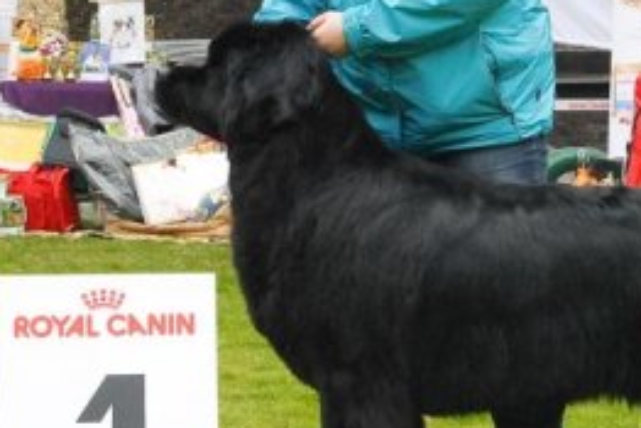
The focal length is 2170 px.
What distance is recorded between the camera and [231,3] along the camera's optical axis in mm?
14524

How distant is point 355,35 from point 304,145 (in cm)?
24

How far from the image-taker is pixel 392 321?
4099 millimetres

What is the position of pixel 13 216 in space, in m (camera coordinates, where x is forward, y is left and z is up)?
(9.35, 1.31, -0.01)

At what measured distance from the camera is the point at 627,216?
13.3 ft

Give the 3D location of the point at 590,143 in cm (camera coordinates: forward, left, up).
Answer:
(1303, -163, 43)

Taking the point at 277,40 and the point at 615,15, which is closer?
the point at 277,40

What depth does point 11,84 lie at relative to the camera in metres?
9.82

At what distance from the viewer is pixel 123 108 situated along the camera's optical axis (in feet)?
31.8

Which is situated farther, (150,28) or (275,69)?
(150,28)

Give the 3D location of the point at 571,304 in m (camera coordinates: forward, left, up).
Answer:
(4.03, -0.47, -0.17)

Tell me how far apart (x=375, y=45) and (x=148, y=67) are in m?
5.77

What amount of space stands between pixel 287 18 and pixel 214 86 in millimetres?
350

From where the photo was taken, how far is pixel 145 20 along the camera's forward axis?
1012 cm

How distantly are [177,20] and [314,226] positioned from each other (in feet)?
34.6

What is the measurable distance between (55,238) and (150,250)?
53cm

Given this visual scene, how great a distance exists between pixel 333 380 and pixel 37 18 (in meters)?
6.22

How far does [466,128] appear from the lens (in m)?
4.39

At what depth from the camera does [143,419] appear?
4.03 metres

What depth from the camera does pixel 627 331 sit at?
4.04 metres

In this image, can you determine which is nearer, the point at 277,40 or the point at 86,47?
the point at 277,40
